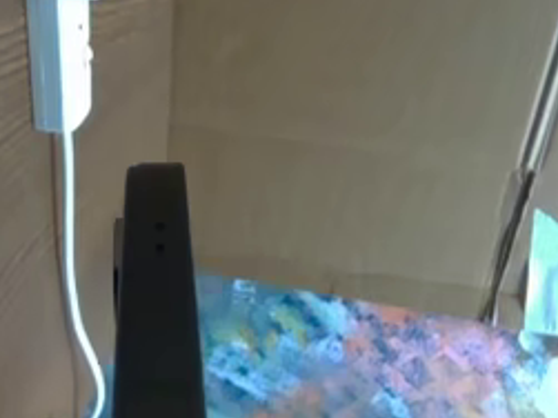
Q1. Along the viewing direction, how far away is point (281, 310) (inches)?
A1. About 39.6 inches.

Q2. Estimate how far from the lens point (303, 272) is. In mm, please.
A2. About 979 millimeters.

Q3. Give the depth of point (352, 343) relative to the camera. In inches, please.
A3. About 39.9 inches.

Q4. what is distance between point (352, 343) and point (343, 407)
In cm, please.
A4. About 11.4 centimeters.

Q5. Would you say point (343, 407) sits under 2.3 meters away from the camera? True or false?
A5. True.

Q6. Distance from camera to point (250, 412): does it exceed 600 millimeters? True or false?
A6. True.

